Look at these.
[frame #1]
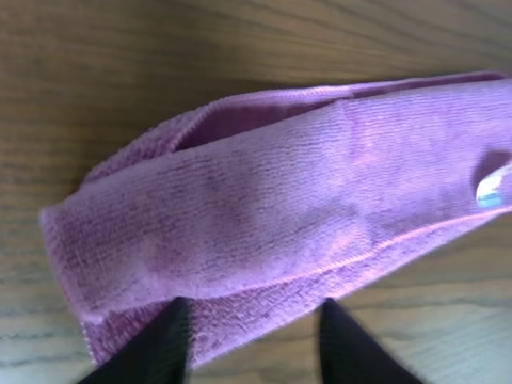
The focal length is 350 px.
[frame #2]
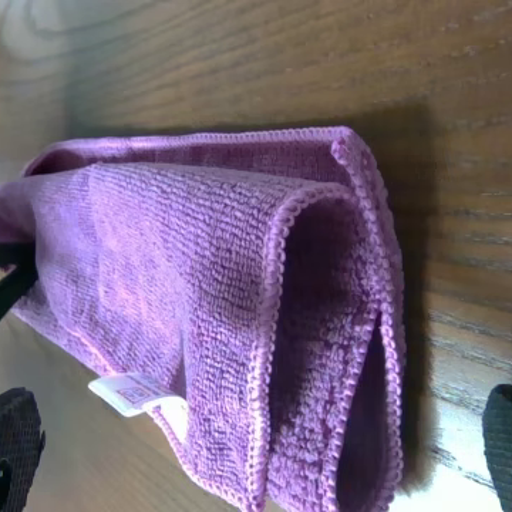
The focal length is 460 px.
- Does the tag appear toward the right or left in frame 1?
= right
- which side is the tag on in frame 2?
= left
